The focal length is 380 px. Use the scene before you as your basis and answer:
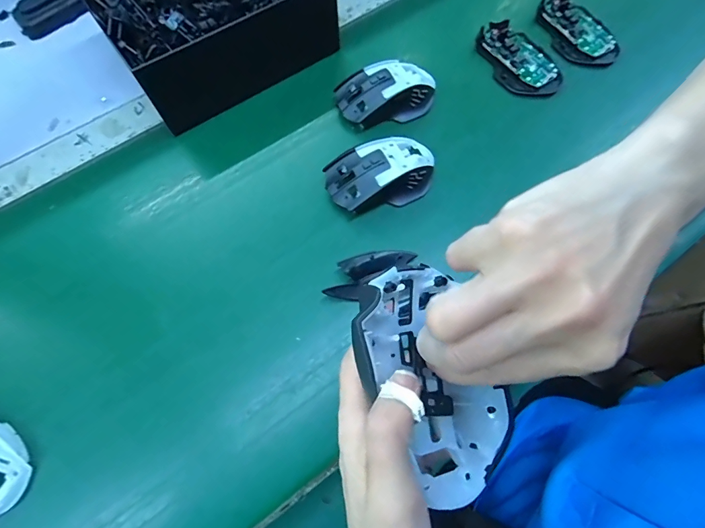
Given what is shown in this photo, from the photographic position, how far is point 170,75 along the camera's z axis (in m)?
0.380

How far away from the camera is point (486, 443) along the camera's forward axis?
19.2cm

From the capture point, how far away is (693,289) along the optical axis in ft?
1.543

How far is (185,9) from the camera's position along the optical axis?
38.2 centimetres

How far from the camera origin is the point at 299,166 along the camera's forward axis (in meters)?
0.427

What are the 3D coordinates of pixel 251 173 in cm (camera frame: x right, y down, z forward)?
(-11.0, -9.8, 41.2)

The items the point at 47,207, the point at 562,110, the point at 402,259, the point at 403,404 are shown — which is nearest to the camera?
the point at 403,404

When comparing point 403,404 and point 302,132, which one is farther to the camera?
point 302,132

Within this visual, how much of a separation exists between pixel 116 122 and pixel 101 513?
1.282 ft

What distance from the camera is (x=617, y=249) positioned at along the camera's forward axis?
139 millimetres

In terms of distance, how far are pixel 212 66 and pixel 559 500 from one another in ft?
1.607

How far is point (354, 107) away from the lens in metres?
0.414

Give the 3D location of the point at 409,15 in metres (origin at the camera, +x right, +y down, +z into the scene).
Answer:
(0.102, -0.447, 0.681)

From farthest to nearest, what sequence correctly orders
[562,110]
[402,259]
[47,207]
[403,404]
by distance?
[562,110]
[47,207]
[402,259]
[403,404]

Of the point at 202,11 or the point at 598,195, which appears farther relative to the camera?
the point at 202,11

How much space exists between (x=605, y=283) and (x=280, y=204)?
13.40 inches

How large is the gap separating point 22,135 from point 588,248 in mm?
572

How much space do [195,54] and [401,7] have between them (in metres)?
0.433

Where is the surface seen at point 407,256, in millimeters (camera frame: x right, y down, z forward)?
(52, -7, 360)

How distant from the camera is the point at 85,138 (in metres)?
0.429

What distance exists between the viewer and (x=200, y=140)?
1.479 ft

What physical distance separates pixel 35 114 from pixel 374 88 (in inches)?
15.79

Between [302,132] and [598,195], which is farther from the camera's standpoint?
[302,132]
